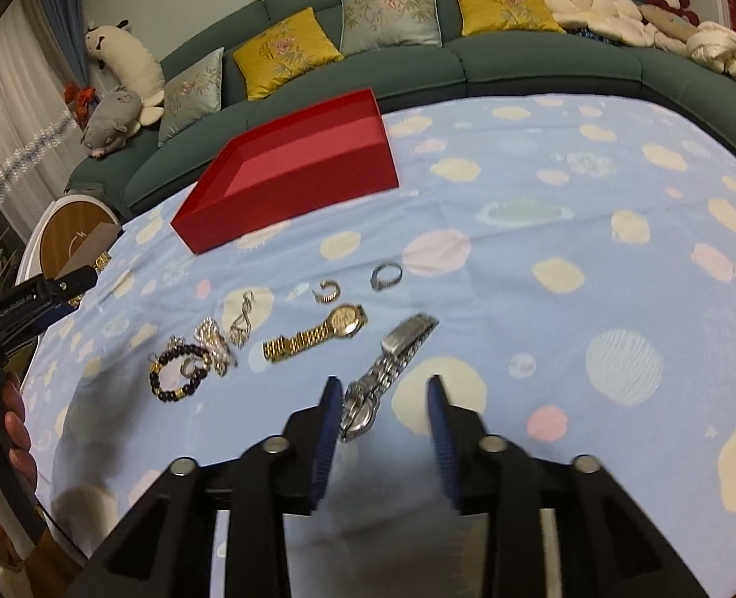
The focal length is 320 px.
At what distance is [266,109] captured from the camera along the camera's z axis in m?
0.891

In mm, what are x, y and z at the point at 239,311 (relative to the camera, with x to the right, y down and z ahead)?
(-101, 10, 237)

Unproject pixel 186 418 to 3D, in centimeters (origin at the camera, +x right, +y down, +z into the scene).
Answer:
(-12.9, 8.4, 18.8)

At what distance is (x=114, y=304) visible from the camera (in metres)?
0.338

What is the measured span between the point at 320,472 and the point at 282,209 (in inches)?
10.30

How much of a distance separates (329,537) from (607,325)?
0.183 metres

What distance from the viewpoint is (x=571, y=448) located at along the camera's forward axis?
11.2 centimetres

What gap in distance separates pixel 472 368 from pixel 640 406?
0.095m

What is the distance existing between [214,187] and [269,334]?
283mm

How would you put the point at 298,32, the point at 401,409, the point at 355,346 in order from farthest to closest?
the point at 298,32
the point at 355,346
the point at 401,409

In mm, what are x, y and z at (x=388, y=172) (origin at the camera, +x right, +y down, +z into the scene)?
(17, -113, 269)

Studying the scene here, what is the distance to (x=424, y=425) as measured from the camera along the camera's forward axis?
14.4cm

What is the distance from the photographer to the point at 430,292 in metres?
0.195

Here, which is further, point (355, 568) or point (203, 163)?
point (203, 163)

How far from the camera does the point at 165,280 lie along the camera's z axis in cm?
31.6

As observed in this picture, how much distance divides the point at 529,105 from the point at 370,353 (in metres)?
0.403

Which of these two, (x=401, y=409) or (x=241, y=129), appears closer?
(x=401, y=409)

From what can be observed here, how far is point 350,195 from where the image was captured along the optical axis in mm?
285

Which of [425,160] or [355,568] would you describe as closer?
[355,568]

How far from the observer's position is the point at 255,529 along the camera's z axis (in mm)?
48

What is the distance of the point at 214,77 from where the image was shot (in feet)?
3.531

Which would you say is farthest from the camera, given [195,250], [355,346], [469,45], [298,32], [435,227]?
[298,32]

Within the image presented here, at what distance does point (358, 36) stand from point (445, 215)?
1238mm
